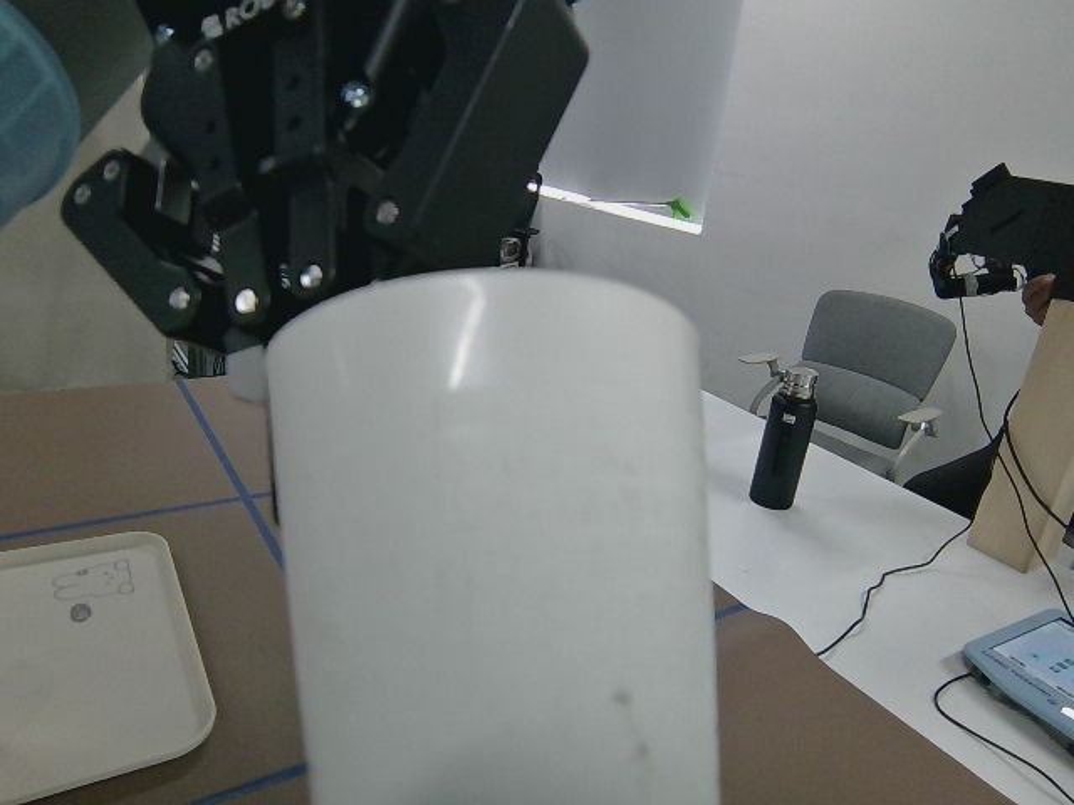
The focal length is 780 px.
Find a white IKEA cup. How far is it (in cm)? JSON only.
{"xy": [487, 431], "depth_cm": 11.8}
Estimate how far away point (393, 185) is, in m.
0.166
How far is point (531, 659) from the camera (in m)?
0.116
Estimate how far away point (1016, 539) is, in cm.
116.1
